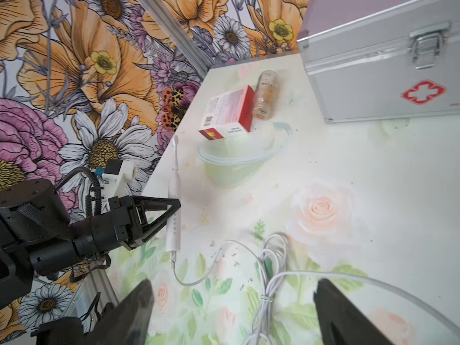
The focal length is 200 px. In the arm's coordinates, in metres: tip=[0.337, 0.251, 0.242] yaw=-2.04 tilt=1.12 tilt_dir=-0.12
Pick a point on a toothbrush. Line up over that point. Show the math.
Toothbrush: pixel (174, 220)
Going straight down, the gripper lands at: (341, 299)
Gap right in the image ≈ -0.229 m
Gap up in the image ≈ 0.111 m
Image right, in the arm's axes = (cos(yaw), sin(yaw)) = (cos(-2.04), sin(-2.04)) = (-0.452, -0.892)
Image up, in the arm's axes = (-sin(yaw), cos(yaw)) = (0.892, -0.452)
Move = gap right × image right + gap up × image up = -0.229 × (-0.452, -0.892) + 0.111 × (0.892, -0.452) = (0.203, 0.154) m
Target = tip + move = (0.337, 0.251) + (0.203, 0.154) = (0.540, 0.405) m
Distance to move = √(0.203² + 0.154²) = 0.255 m
Already lined up (within 0.02 m)? 0.255 ≥ 0.02, so no
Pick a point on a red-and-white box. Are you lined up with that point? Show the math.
Red-and-white box: pixel (226, 121)
Going straight down, the gripper lands at: (341, 299)
Gap right in the image ≈ -0.158 m
Gap up in the image ≈ 0.337 m
Image right, in the arm's axes = (cos(yaw), sin(yaw)) = (cos(-2.04), sin(-2.04)) = (-0.452, -0.892)
Image up, in the arm's axes = (-sin(yaw), cos(yaw)) = (0.892, -0.452)
Move = gap right × image right + gap up × image up = -0.158 × (-0.452, -0.892) + 0.337 × (0.892, -0.452) = (0.372, -0.011) m
Target = tip + move = (0.337, 0.251) + (0.372, -0.011) = (0.709, 0.240) m
Distance to move = √(0.372² + (-0.011)²) = 0.372 m
Lined up (within 0.02 m)? 0.372 ≥ 0.02, so no
